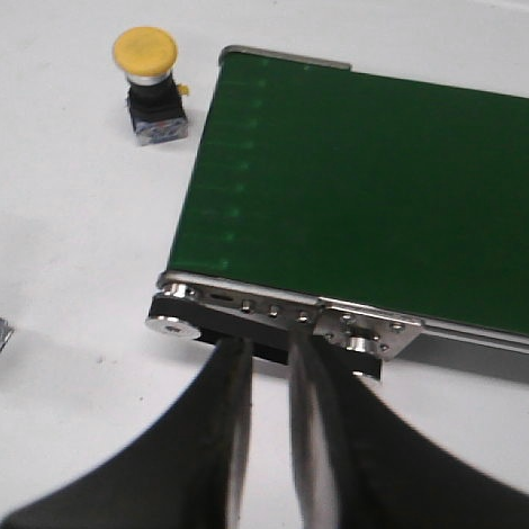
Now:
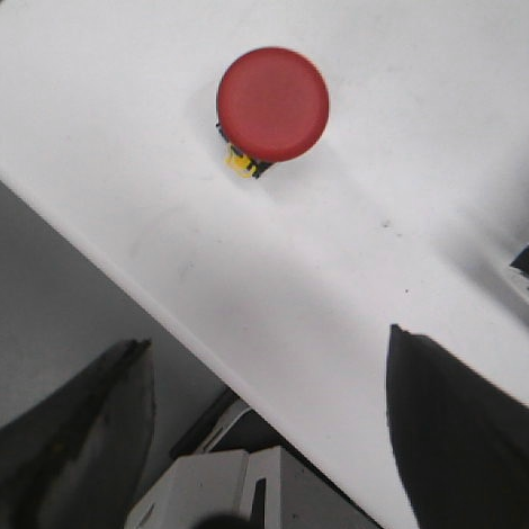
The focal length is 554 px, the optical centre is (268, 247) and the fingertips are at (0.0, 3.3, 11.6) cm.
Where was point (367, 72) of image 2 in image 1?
[35, 270]
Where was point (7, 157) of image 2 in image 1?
out of view
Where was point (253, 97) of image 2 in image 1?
out of view
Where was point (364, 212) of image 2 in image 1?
[78, 361]
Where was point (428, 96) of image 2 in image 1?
[88, 262]
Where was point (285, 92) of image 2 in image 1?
out of view
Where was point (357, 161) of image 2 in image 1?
[56, 329]
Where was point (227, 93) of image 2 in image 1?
out of view
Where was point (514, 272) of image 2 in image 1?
[149, 321]
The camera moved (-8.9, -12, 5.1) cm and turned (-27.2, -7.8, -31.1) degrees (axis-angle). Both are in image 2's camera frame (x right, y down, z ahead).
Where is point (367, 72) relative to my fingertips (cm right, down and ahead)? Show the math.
Same point in image 1: (35, 270)
Lens distortion: small
Without the rotation = (35, 270) rotated by (27.2, 7.8, 31.1) degrees = (189, -114)
Disparity in y = -114 - 72 = -186 px
Pixels from centre = -114 - 247 = -361 px
Depth = (focal length * move down - pixels from centre * move ahead) / disparity = (554 * (-12) - (-361) * 5.1) / (-186) = (-6648 - (-1841.1)) / (-186) = -4806.9 / (-186) = 25.8 cm
Right of the camera = (x - centre x) * depth / focal length = (367 - 268) * 25.8 / 554 = 4.6 cm
Down from the camera = (y - centre y) * depth / focal length = (72 - 247) * 25.8 / 554 = -8.1 cm
Offset = (right, down, depth) - fingertips = (4.6, -8.1, 25.8) - (0.0, 3.3, 11.6) = (4.6, -11.4, 14.2) cm
Between the fingers? no
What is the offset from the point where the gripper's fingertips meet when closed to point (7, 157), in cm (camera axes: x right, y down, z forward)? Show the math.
Same point in image 1: out of view, so can't triangulate
Depth: about 25.8 cm
Right of the camera: about -12.0 cm
Down from the camera: about -4.2 cm
Offset = (right, down, depth) - fingertips = (-12.0, -4.2, 25.8) - (0.0, 3.3, 11.6) = (-12.0, -7.5, 14.2) cm
Between the fingers? no
